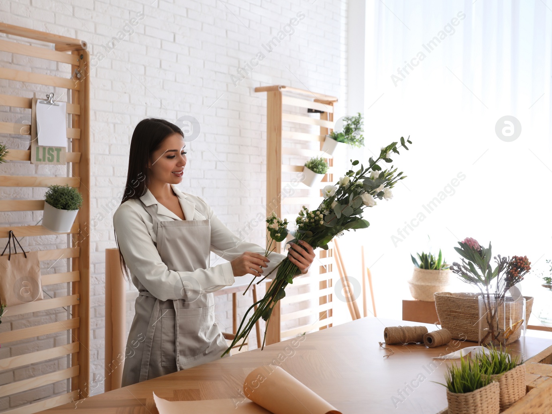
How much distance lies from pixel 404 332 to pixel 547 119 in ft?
11.3

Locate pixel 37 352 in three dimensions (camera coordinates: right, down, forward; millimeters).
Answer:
(-1391, 852, 3084)

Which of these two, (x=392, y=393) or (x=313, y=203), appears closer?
(x=392, y=393)

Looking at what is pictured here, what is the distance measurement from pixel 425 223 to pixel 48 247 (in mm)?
3591

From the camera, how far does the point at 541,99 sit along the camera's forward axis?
4780 mm

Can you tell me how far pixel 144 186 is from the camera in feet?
7.41

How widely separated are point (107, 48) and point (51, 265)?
5.07 feet

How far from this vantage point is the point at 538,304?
15.1 feet

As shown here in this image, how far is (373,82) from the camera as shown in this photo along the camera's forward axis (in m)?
5.92

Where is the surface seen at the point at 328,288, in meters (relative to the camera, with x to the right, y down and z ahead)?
(0.55, 0.85, 5.55)

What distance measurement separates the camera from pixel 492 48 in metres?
5.02

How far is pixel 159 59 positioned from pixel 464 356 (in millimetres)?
3150

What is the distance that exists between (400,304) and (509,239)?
130 centimetres

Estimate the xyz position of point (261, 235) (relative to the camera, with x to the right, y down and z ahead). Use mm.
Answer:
(-134, 272, 5072)

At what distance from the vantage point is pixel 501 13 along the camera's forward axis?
4.97 meters

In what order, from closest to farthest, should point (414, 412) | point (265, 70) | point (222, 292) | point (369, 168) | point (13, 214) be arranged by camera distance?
point (414, 412) → point (369, 168) → point (13, 214) → point (222, 292) → point (265, 70)

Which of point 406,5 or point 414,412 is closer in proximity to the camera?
point 414,412

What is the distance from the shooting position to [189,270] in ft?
7.51

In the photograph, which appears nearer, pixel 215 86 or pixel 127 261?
pixel 127 261

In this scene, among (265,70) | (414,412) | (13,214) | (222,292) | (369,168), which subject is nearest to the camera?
(414,412)

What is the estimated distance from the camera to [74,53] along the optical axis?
3274mm

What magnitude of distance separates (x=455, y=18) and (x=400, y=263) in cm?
251

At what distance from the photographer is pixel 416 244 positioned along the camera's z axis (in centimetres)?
547
